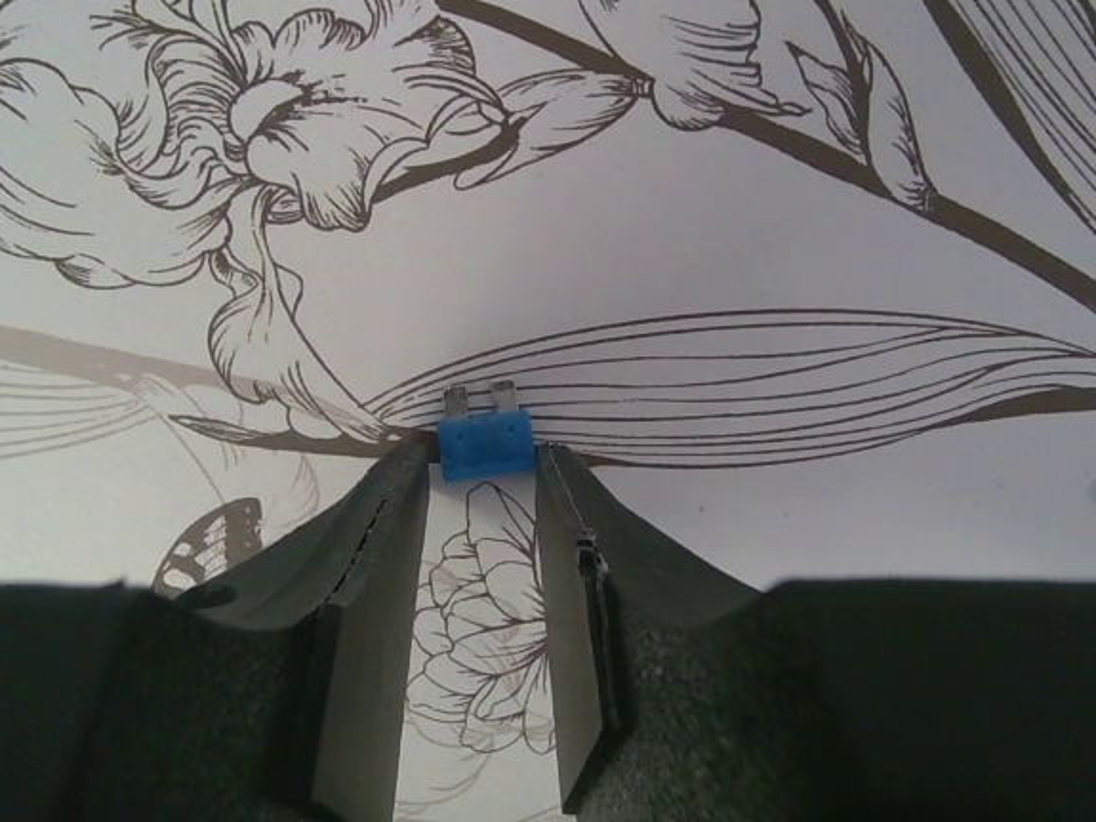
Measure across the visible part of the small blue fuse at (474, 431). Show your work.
Actual size ≈ 1.8 cm
Edges: (439, 436), (530, 424)
Size in pixels = √((530 − 439)² + (436 − 424)²) = 92 px
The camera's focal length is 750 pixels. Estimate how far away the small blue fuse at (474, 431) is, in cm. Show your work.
Depth = focal length × actual size ÷ size in pixels = 750 × 1.8 ÷ 92 = 14.7 cm
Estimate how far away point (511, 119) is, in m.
0.142
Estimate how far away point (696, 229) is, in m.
0.148
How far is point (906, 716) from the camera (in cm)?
3.1
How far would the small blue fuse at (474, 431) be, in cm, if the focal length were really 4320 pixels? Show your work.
Depth = focal length × actual size ÷ size in pixels = 4320 × 1.8 ÷ 92 = 84.5 cm
